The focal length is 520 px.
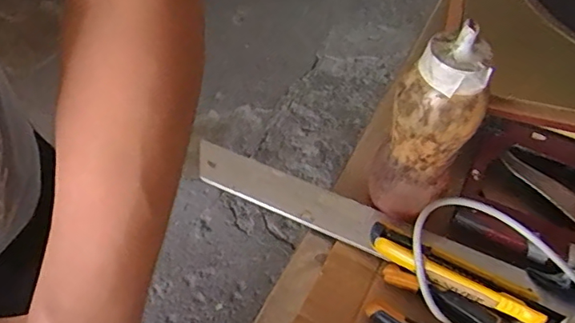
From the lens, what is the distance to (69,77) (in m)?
0.27

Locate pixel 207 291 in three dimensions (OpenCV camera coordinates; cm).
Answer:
(-18.5, 30.2, 120.2)

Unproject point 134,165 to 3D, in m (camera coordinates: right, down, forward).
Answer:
(-0.077, 0.002, 0.259)

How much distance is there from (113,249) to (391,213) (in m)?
0.24

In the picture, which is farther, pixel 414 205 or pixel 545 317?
pixel 414 205

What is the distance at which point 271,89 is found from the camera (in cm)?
164.6

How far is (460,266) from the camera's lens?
387 mm

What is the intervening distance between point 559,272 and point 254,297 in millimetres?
890

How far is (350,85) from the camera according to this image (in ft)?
5.41

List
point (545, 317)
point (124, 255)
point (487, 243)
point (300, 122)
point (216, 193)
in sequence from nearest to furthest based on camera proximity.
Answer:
point (124, 255) → point (545, 317) → point (487, 243) → point (216, 193) → point (300, 122)

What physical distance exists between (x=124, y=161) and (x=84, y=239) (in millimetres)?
44

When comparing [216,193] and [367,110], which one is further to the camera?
[367,110]

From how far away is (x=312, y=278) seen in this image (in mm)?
398

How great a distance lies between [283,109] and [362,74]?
0.30 metres

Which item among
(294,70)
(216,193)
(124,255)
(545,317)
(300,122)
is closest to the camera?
(124,255)

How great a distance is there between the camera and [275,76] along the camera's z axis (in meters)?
1.69

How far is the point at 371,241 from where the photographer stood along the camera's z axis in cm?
39.0

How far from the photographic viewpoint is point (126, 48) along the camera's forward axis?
0.832 ft

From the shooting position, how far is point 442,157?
1.173 ft

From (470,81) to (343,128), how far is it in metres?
1.20

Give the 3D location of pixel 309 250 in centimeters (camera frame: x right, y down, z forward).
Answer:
(1.8, 7.2, 41.7)

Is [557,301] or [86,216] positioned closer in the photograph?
[86,216]

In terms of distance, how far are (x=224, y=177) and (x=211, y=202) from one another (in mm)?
911
